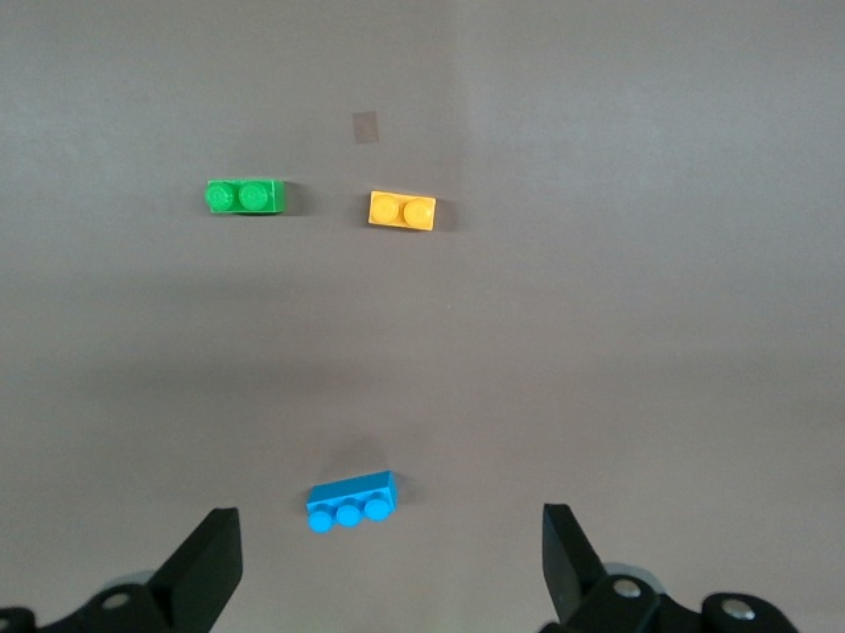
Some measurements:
On the horizontal interval spanning the centers of the green brick at (227,197) and the yellow block at (391,210), which end, left or right, is the yellow block at (391,210) at? Right
If the yellow block at (391,210) were in the middle of the frame, which direction, right or left, would the camera turn to put the green brick at (227,197) there instead? Left
